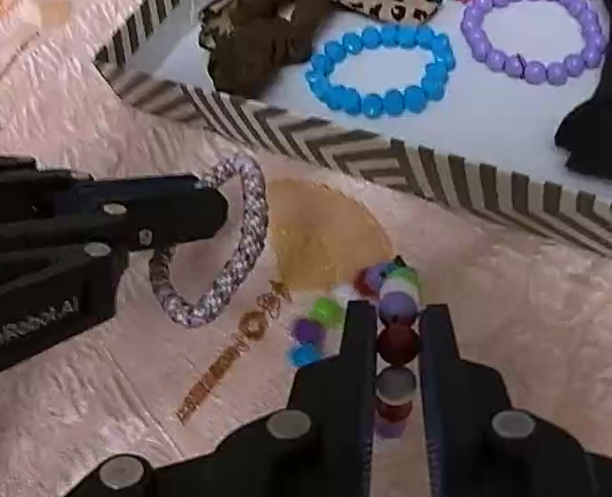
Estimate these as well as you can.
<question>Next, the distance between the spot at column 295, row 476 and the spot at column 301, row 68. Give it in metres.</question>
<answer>roughly 0.212 metres</answer>
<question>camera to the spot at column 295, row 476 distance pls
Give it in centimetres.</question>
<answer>Depth: 7.7 centimetres.</answer>
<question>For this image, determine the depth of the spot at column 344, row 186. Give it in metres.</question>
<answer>Somewhere near 0.212 metres.</answer>
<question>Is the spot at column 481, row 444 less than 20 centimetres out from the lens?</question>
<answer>Yes.</answer>
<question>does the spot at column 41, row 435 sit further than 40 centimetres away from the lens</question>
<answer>No.</answer>
